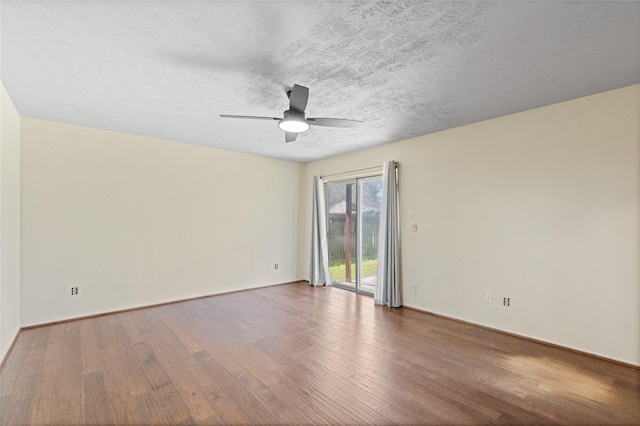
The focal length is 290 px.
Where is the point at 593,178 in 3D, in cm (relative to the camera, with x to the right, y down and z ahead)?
(271, -34, 288)

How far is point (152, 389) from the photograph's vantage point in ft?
7.48

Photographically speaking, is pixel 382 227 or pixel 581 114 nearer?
pixel 581 114

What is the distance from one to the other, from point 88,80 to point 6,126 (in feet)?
3.57

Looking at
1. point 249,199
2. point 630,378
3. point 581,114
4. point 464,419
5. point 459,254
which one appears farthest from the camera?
point 249,199

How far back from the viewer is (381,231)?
471cm

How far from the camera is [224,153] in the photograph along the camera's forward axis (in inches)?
205

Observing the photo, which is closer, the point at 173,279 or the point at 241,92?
the point at 241,92

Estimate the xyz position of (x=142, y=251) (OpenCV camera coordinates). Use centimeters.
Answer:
(-265, 58, 435)

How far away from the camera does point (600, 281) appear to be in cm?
283

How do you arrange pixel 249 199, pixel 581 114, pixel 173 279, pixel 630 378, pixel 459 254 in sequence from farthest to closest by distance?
1. pixel 249 199
2. pixel 173 279
3. pixel 459 254
4. pixel 581 114
5. pixel 630 378

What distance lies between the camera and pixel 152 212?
4.44 metres

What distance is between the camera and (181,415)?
198cm

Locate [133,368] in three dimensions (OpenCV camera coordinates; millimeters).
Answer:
(-1665, 1388, 2596)

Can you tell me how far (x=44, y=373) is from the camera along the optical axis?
8.25 ft

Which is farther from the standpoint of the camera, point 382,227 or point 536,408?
point 382,227

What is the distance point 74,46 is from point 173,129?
196 centimetres

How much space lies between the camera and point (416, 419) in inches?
76.7

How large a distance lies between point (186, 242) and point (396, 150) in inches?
147

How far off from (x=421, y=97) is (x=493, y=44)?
0.92m

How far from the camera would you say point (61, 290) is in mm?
3746

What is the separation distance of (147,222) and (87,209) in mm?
735

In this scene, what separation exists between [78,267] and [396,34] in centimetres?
460
